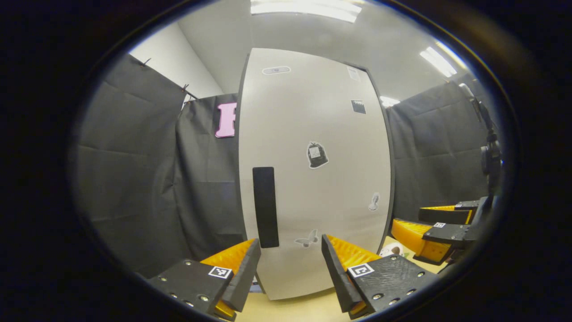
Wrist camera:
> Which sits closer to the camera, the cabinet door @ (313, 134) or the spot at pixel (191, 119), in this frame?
cabinet door @ (313, 134)
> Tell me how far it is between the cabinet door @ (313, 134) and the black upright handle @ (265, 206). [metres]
0.198
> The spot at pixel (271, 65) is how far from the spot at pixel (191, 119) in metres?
0.940
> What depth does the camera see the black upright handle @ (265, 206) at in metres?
0.273
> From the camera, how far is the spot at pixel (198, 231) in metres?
0.759
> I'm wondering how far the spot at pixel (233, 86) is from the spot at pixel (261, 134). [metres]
2.729
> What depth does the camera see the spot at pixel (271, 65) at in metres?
0.305
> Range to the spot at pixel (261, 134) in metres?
0.284
